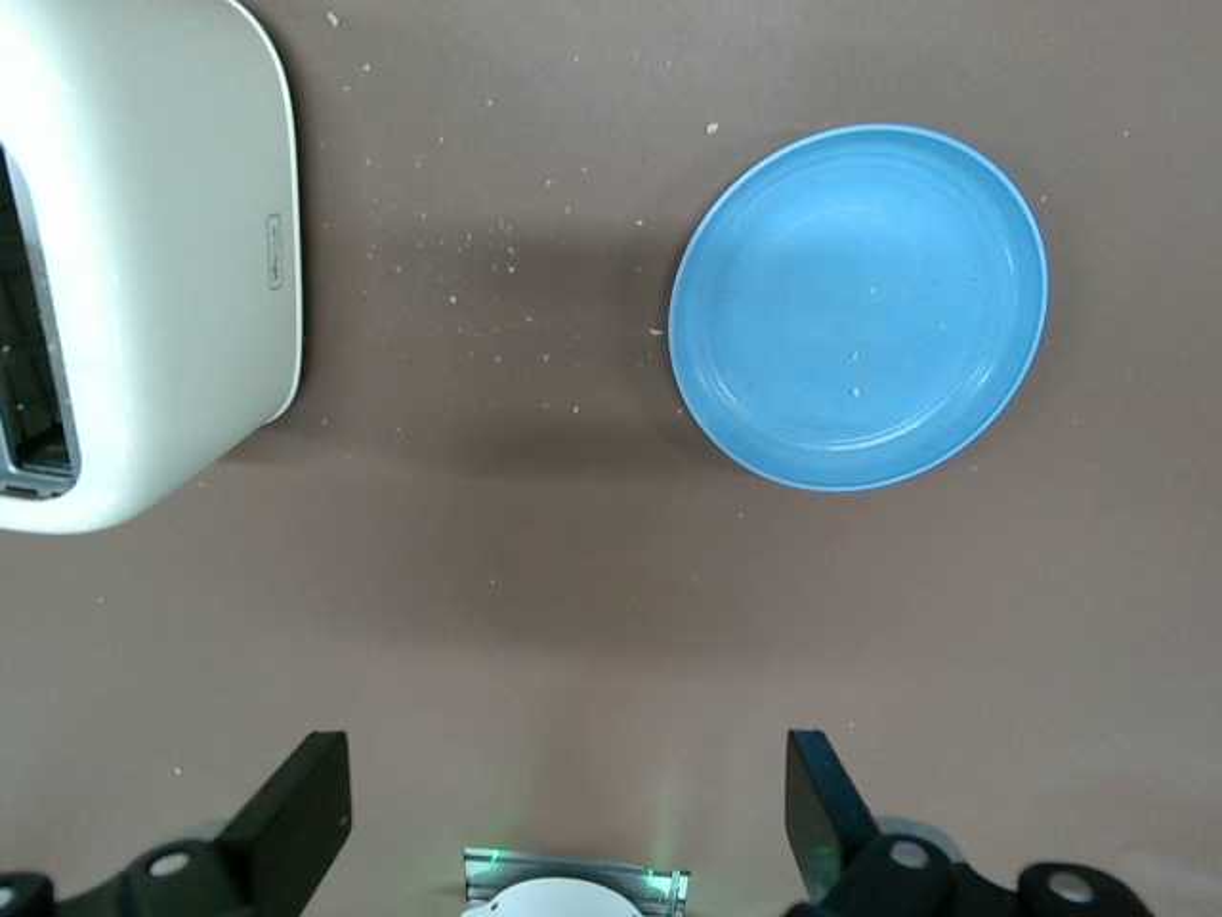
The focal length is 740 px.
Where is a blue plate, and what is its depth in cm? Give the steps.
Position in the image: (860, 304)
Edge pixels: (673, 307), (1045, 307)
Size in pixels = 1045 - 673 = 372 px
Physical size ~ 19.7 cm
Depth = focal length * physical size / size in pixels = 740 * 19.7 / 372 = 39.2 cm
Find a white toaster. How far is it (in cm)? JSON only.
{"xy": [149, 237], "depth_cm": 28.0}
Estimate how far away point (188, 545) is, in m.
0.51
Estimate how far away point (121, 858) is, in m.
0.66
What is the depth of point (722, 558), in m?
0.49
